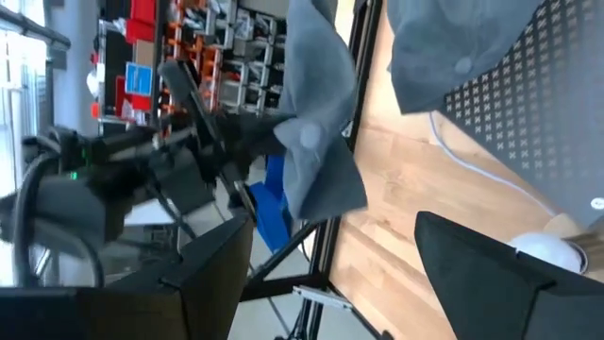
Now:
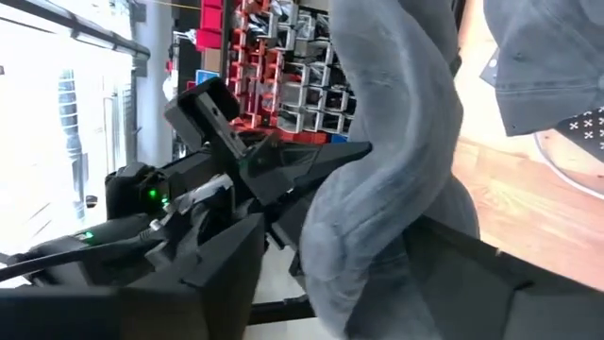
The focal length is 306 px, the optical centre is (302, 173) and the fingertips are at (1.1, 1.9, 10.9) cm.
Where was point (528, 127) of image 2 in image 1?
[414, 105]
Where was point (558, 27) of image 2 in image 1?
[430, 25]
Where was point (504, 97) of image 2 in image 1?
[395, 80]
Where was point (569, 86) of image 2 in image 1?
[437, 70]
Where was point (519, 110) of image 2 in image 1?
[406, 90]
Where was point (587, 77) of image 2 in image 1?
[448, 64]
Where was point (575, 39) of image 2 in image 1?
[440, 34]
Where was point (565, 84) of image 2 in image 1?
[434, 69]
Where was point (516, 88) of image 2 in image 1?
[403, 72]
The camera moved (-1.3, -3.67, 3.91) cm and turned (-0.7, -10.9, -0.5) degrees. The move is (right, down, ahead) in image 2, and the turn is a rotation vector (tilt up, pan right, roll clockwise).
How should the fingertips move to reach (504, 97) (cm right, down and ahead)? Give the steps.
Same point in image 1: (395, 80)
Lens distortion: small
Without the rotation = (395, 80) rotated by (0.7, 10.9, 0.5) degrees = (465, 69)
Parallax in x = 465 - 504 = -39 px
Pixels from centre = 465 - 302 = 163 px
Depth = (focal length × move right - pixels from centre × move ahead) / parallax = (306 × (-1.3) - 163 × 3.91) / (-39) = (-397.8 - 637.33) / (-39) = -1035.13 / (-39) = 26.5 cm
Right of the camera ≈ 17.8 cm
Down from the camera ≈ -6.6 cm
Offset = (right, down, depth) - fingertips = (17.8, -6.6, 26.5) - (1.1, 1.9, 10.9) = (16.7, -8.5, 15.6) cm
Between the fingers? no
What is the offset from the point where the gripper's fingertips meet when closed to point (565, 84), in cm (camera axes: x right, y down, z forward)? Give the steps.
Same point in image 1: (434, 69)
Lens distortion: small
Without the rotation = (434, 69) rotated by (0.7, 10.9, 0.5) degrees = (512, 55)
Parallax in x = 512 - 565 = -53 px
Pixels from centre = 512 - 302 = 210 px
Depth = (focal length × move right - pixels from centre × move ahead) / parallax = (306 × (-1.3) - 210 × 3.91) / (-53) = (-397.8 - 821.1) / (-53) = -1218.9 / (-53) = 23.0 cm
Right of the camera ≈ 20.1 cm
Down from the camera ≈ -6.8 cm
Offset = (right, down, depth) - fingertips = (20.1, -6.8, 23.0) - (1.1, 1.9, 10.9) = (19.0, -8.7, 12.1) cm
Between the fingers? no
